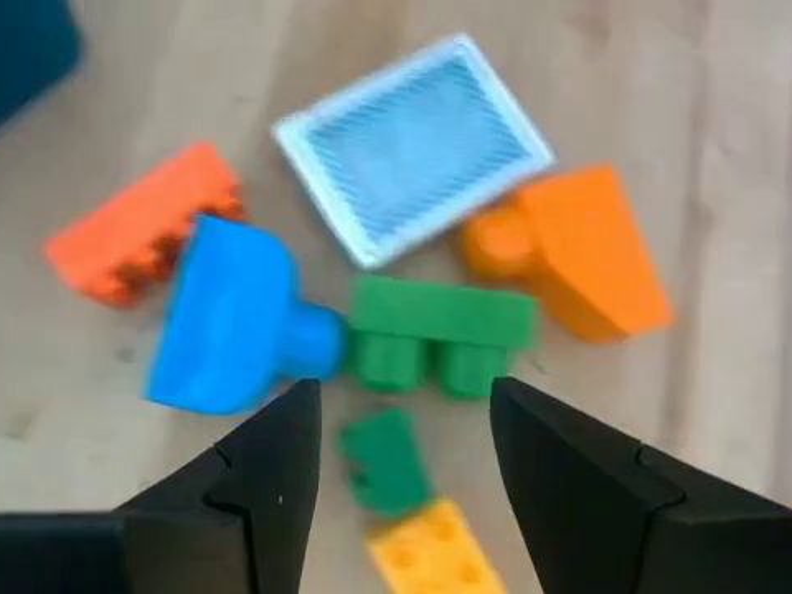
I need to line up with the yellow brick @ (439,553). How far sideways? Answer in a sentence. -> It's 1.8 centimetres to the right.
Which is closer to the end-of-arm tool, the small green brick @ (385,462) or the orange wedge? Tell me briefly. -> The small green brick.
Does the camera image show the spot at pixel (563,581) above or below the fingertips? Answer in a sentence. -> The spot at pixel (563,581) appears below the fingertips in the camera image.
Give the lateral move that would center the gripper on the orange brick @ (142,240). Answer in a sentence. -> It comes to 7.9 centimetres to the left.
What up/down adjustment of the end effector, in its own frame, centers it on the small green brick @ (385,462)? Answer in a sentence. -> Move 4.9 centimetres down.
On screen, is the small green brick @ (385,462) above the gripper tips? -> No.
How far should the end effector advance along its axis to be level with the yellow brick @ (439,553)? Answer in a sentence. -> That'd be 3.8 centimetres.
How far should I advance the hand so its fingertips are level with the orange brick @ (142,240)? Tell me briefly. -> Roughly 7.4 centimetres ahead of the tips.
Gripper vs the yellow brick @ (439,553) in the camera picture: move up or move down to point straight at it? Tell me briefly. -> Down in the wrist-cam view.
